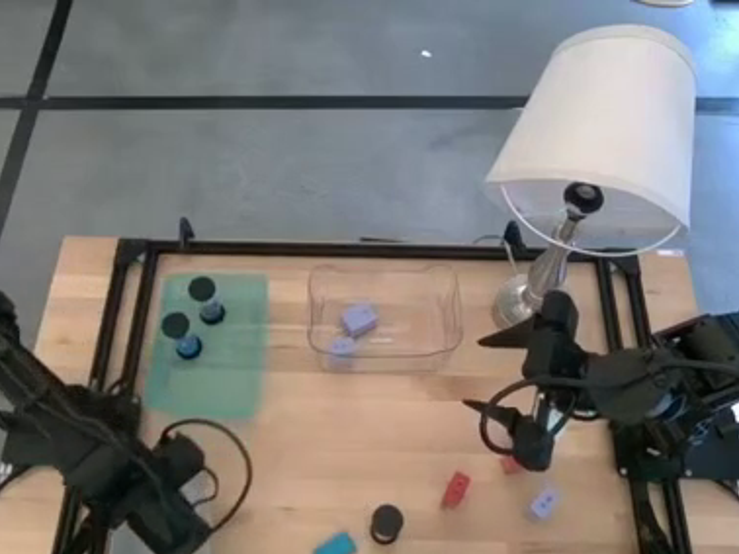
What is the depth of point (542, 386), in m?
0.580
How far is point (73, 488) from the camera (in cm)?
60.6
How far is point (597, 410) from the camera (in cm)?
61.7
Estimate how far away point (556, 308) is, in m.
0.654
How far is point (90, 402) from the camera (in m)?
0.902
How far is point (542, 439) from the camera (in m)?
0.619
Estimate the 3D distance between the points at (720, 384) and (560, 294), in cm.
17.5
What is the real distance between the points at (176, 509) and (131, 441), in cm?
9.4
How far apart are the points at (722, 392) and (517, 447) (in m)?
0.188
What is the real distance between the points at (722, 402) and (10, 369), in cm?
68.3
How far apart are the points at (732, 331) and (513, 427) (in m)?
0.217
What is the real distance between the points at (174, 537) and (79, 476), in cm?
11.4
